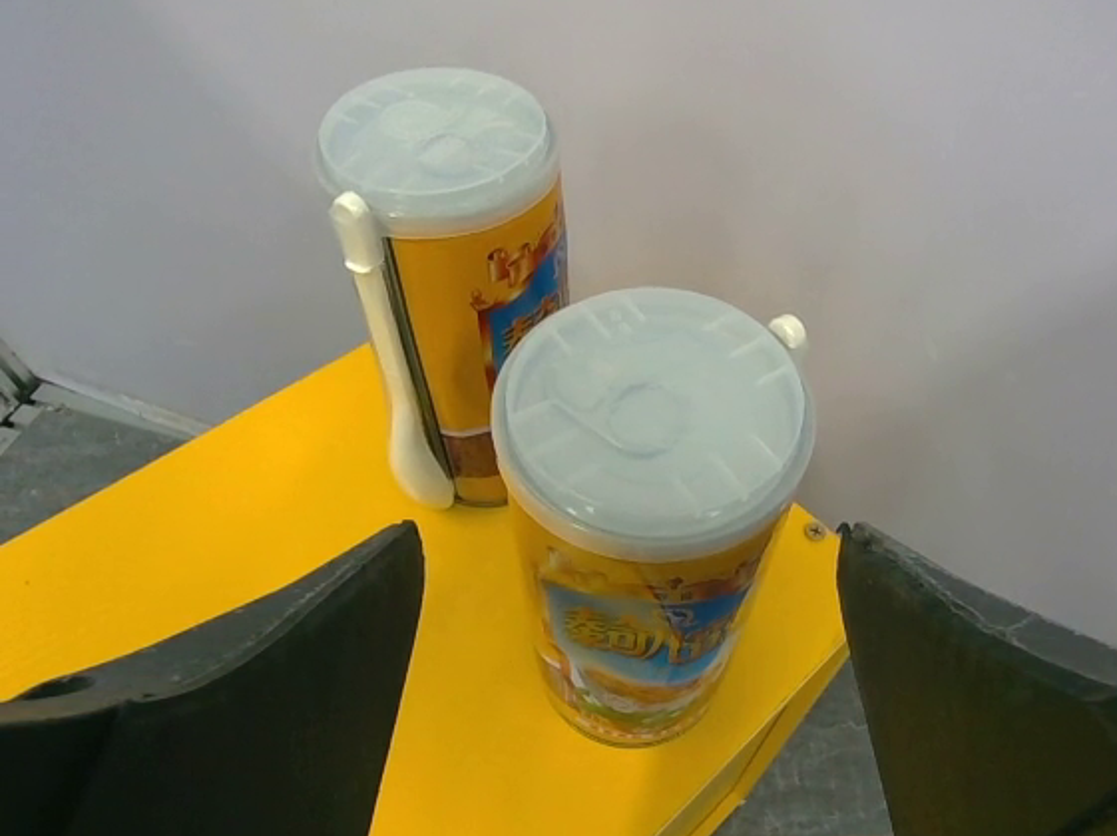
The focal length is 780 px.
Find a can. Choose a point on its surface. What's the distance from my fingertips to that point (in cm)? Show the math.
Where the fingertips would meet: at (627, 546), depth ≈ 14.9 cm
Can: at (652, 415), depth ≈ 15.6 cm
Forward = object depth - fingertip depth = 15.6 - 14.9 = 0.7 cm
Right of the fingertips ≈ 0.5 cm
Down from the fingertips ≈ -2.5 cm
Total distance = √(forward² + right² + down²) = √(0.7² + 0.5² + (-2.5)²) = 2.6 cm
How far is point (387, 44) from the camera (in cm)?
36.9
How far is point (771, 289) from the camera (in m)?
0.42
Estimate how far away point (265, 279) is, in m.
0.54
